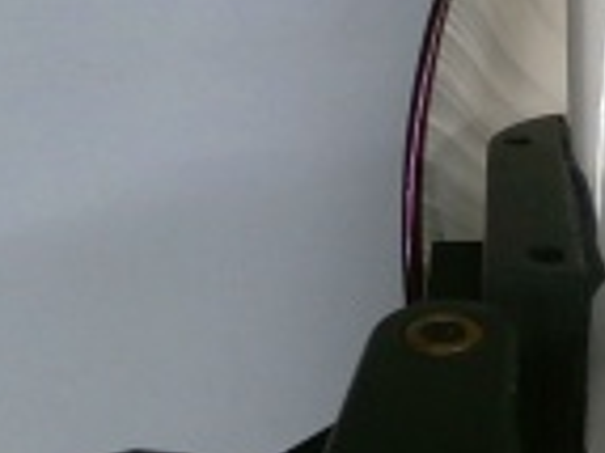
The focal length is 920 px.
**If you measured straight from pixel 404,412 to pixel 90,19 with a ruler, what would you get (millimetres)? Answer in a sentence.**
The distance is about 85 millimeters.

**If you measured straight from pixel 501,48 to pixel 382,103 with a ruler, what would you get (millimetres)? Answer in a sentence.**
The distance is about 26 millimeters.

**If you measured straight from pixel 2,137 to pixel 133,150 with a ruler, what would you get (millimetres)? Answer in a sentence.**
The distance is about 16 millimeters.

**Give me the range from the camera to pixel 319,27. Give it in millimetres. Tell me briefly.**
Maybe 130 millimeters.

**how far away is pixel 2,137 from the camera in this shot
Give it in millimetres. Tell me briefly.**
About 127 millimeters.

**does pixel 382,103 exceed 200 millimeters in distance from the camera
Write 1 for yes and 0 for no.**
0

